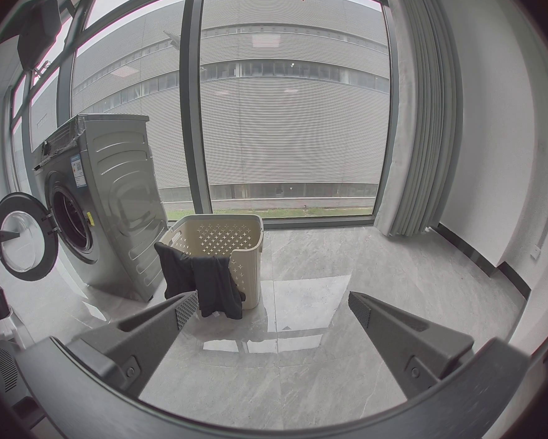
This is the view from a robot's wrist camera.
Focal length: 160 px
Which one is closer to the lens, the dark garment near (200,278) or the beige laundry basket near (232,238), in this image?
the dark garment
Let me know how far beyond the surface at (238,347) the surface at (386,295) sits along the viewing direction. (in centimetres)
17.4cm
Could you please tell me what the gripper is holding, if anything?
The gripper isn't holding anything.
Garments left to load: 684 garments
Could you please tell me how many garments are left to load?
There are 684 garments left to load.
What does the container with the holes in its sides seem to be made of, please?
Plastic
Let me know whether the surface at (373,219) is farther from the camera than 300cm.
no
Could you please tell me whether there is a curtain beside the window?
Yes, there is.
